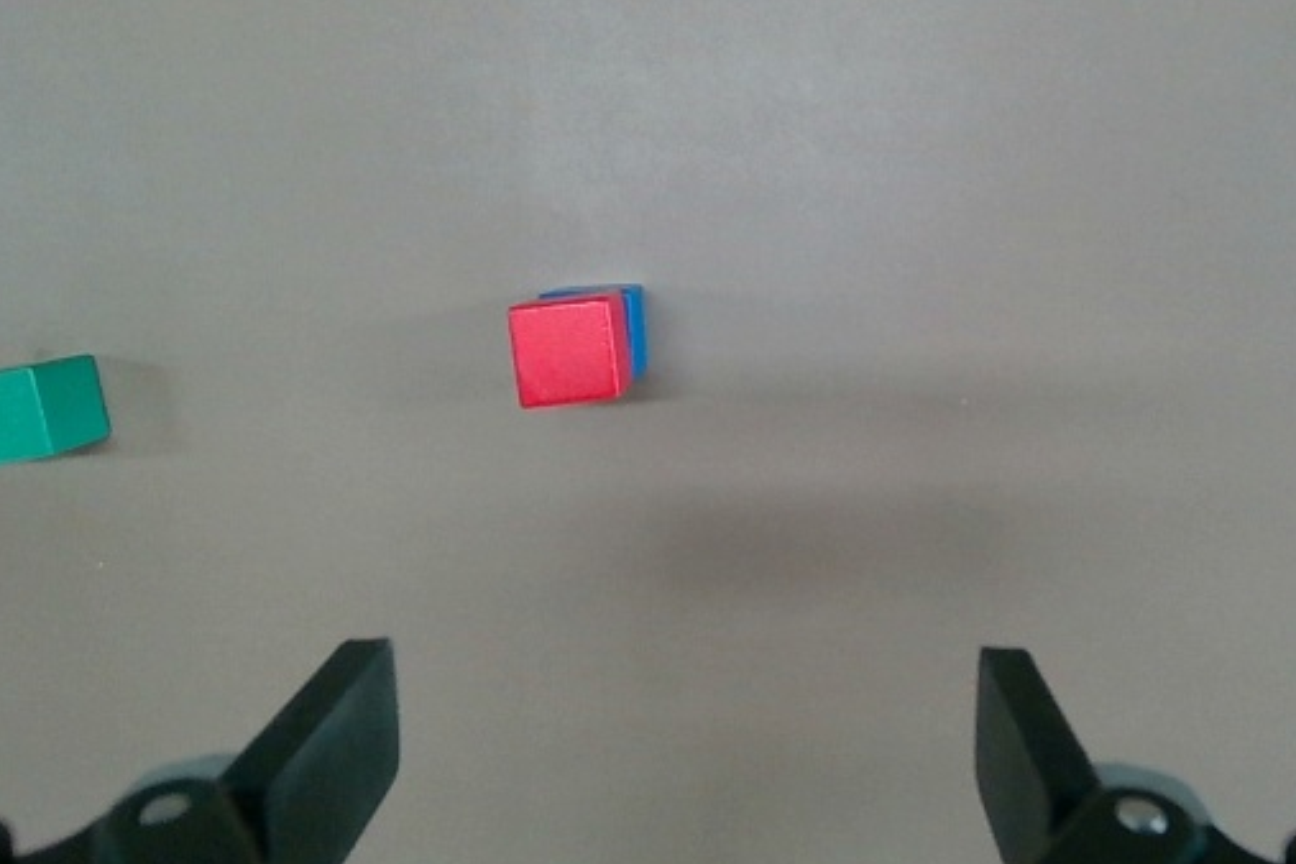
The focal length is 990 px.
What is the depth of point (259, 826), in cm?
11.3
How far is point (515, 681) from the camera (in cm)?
58.8
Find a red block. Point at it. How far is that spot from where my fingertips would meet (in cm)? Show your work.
Where the fingertips would meet: at (695, 668), depth ≈ 16.4 cm
Red block: at (571, 351), depth ≈ 47.0 cm
Ahead = object depth − fingertip depth = 47.0 − 16.4 = 30.6 cm
Right of the fingertips ≈ -7.9 cm
Down from the fingertips ≈ -3.9 cm
Distance = √(ahead² + right² + down²) = √(30.6² + (-7.9)² + (-3.9)²) = 31.8 cm
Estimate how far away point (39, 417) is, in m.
0.527
